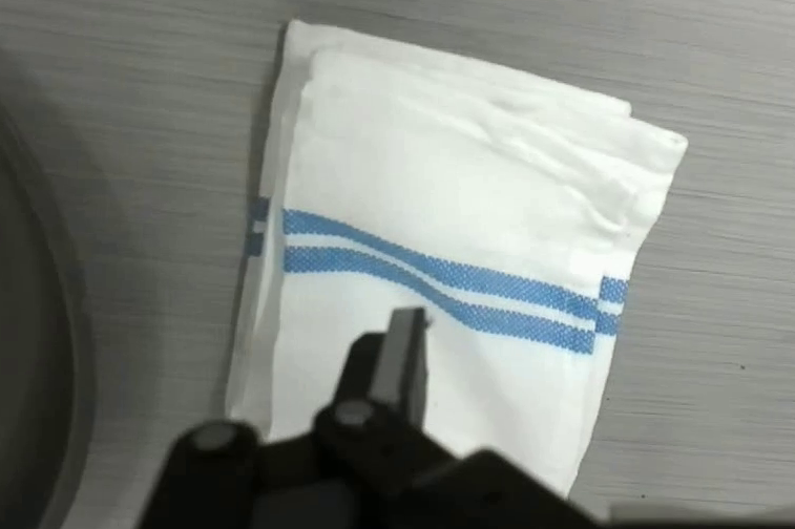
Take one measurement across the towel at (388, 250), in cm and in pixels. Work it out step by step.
True size ≈ 14.7 cm
Opposite edges: (252, 222), (624, 299)
Size in pixels = √((624 - 252)² + (299 - 222)²) = 380 px
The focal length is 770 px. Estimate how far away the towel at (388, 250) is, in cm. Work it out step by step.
Distance from the camera = focal length × true size / size in pixels = 770 × 14.7 / 380 = 29.8 cm
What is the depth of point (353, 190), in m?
0.278
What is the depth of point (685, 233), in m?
0.321
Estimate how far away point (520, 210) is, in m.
0.288
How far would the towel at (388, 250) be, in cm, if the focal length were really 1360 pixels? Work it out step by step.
Distance from the camera = focal length × true size / size in pixels = 1360 × 14.7 / 380 = 52.6 cm
